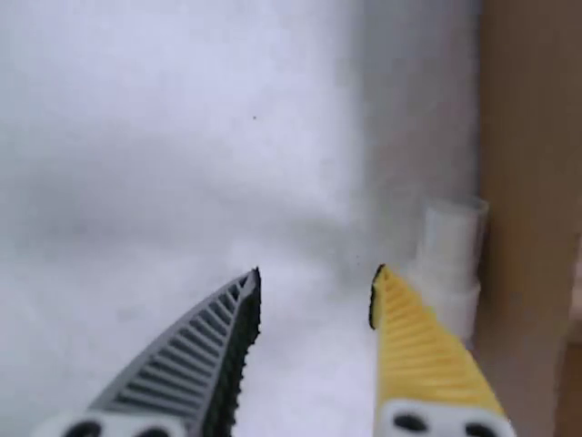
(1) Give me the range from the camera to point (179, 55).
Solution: 10.5 centimetres
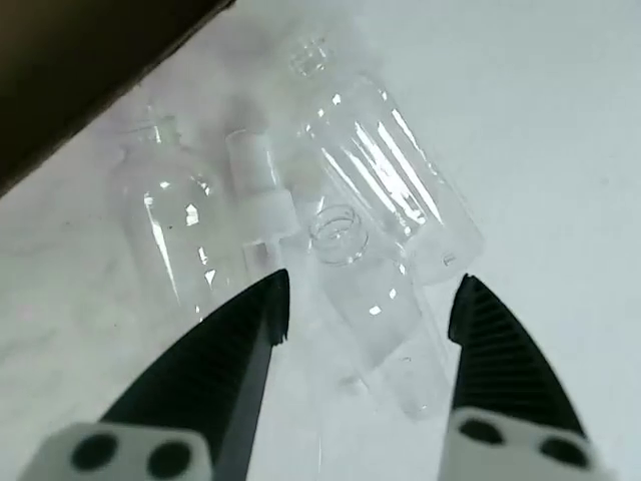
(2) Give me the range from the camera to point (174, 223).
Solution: 18.9 centimetres
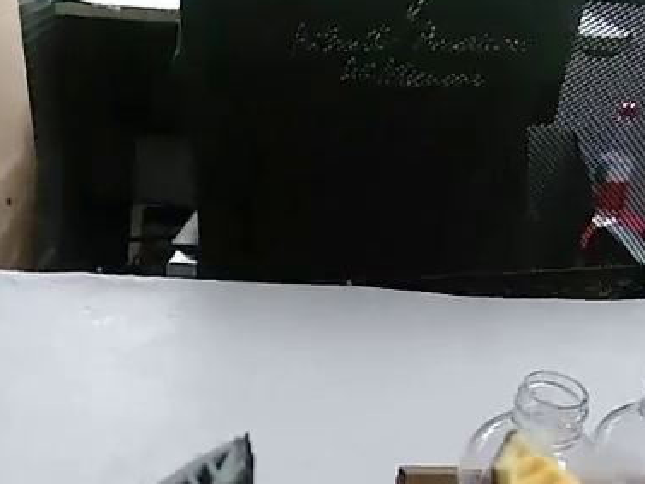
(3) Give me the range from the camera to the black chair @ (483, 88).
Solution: 56.6 centimetres
